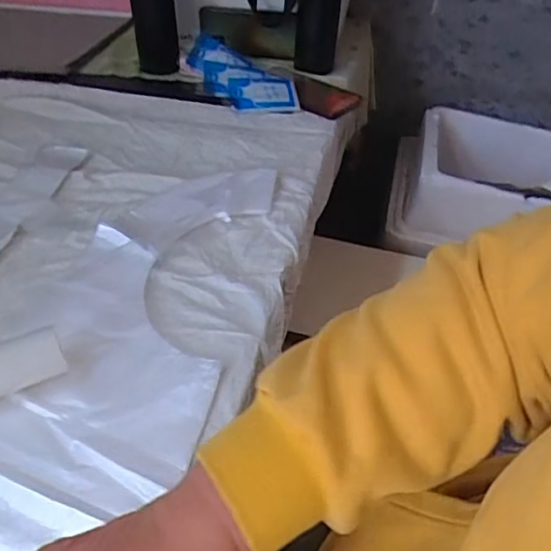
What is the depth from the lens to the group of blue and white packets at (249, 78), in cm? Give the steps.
Opposite edges: (190, 50), (299, 110)
True size across the view ≈ 17.5 cm
Apparent size = sqrt((299 - 190)^2 + (110 - 50)^2) = 124 px
Focal length ≈ 570 px
Depth = focal length * true size / apparent size = 570 * 17.5 / 124 = 80.4 cm
